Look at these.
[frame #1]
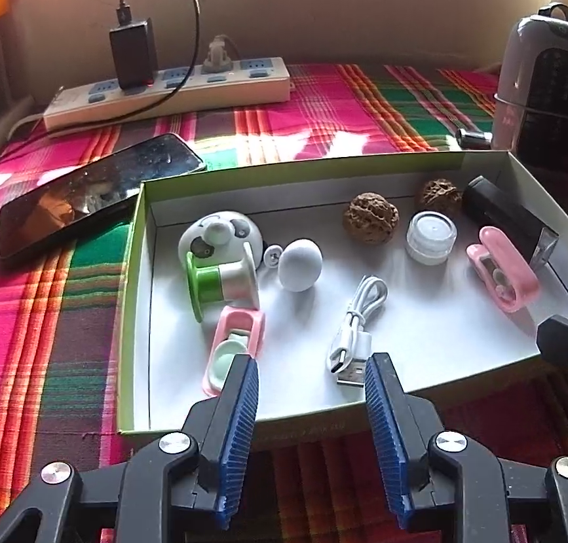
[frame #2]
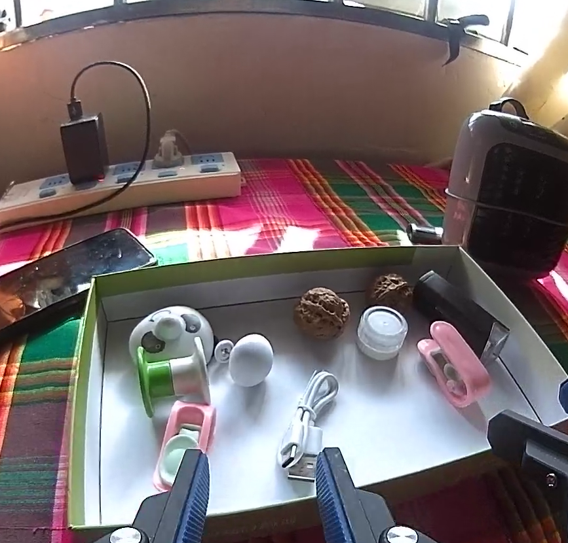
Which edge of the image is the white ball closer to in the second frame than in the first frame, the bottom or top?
Bottom
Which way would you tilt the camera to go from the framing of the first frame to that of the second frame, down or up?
Up
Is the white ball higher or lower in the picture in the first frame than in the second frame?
Higher
